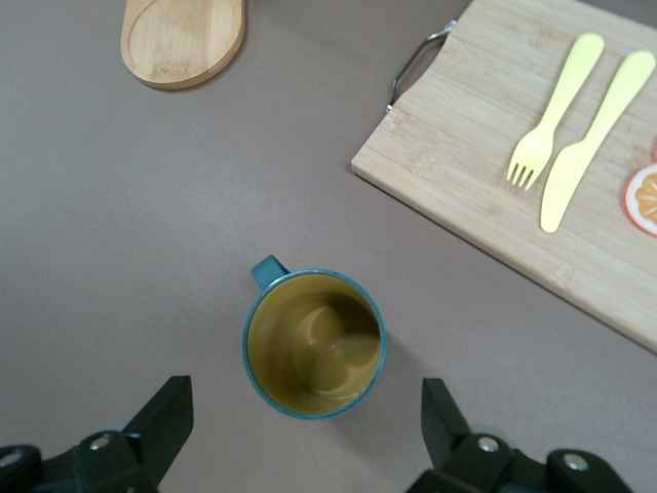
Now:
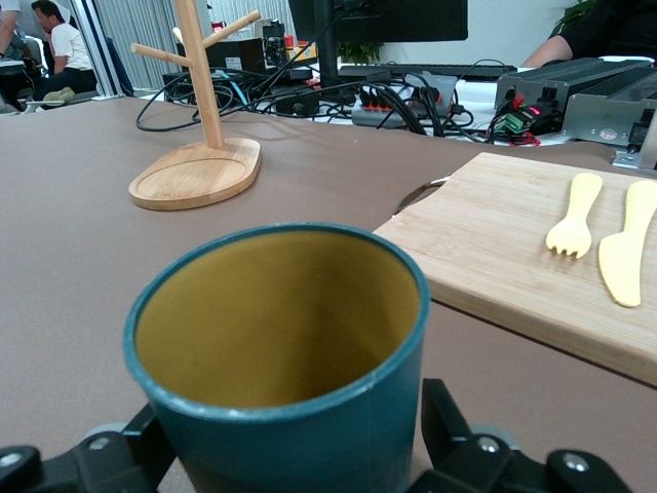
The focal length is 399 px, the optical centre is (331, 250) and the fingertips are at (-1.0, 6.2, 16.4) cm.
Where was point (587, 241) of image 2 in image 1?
[545, 158]
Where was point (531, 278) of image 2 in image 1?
[488, 200]
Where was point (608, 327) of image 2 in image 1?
[525, 251]
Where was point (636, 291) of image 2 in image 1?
[559, 217]
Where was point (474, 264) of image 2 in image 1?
[448, 183]
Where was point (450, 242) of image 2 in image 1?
[433, 154]
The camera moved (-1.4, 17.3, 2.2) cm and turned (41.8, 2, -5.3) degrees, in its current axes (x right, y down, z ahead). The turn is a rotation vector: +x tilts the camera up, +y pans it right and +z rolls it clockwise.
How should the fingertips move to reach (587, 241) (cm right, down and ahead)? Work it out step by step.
Match in image 1: (545, 158)
Lens distortion: small
With the camera's turn undone = (545, 158) rotated by (-41.8, -2, 5.3) degrees = (547, 492)
Parallax in y = 492 − 241 = 251 px
Pixels from centre = 492 − 250 = 242 px
Depth = (focal length × move down − pixels from centre × move ahead) / parallax = (399 × 17.3 − 242 × 2.2) / 251 = (6902.7 − 532.4) / 251 = 6370.3 / 251 = 25.4 cm
Right of the camera ≈ 16.5 cm
Down from the camera ≈ -0.6 cm
From the fingertips = (right, down, depth) − fingertips = (16.5, -0.6, 25.4) − (-1.0, 6.2, 16.4) = (17.5, -6.8, 9.0) cm
Between the fingers? no
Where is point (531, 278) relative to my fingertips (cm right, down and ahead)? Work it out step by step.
Match in image 1: (488, 200)
Lens distortion: small
With the camera's turn undone = (488, 200) rotated by (-41.8, -2, 5.3) degrees = (493, 543)
Parallax in y = 543 − 278 = 265 px
Pixels from centre = 543 − 250 = 293 px
Depth = (focal length × move down − pixels from centre × move ahead) / parallax = (399 × 17.3 − 293 × 2.2) / 265 = (6902.7 − 644.6) / 265 = 6258.1 / 265 = 23.6 cm
Right of the camera = (x − centre x) × depth / focal length = (531 − 331) × 23.6 / 399 = 11.8 cm
Down from the camera = (y − centre y) × depth / focal length = (278 − 250) × 23.6 / 399 = 1.7 cm
From the fingertips = (right, down, depth) − fingertips = (11.8, 1.7, 23.6) − (-1.0, 6.2, 16.4) = (12.8, -4.5, 7.2) cm
Between the fingers? no
